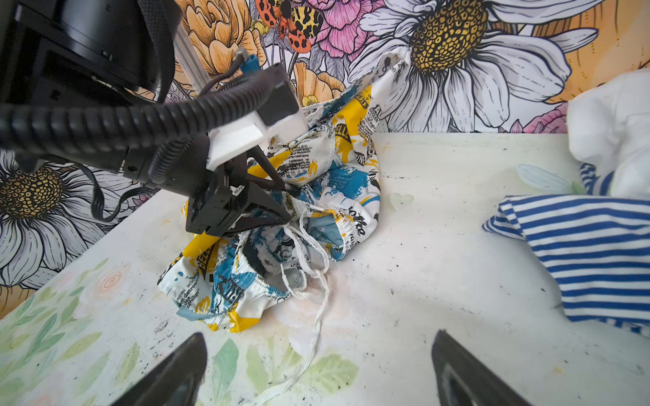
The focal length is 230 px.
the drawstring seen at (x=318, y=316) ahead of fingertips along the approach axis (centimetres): 11
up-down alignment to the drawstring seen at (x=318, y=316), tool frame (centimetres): down 12
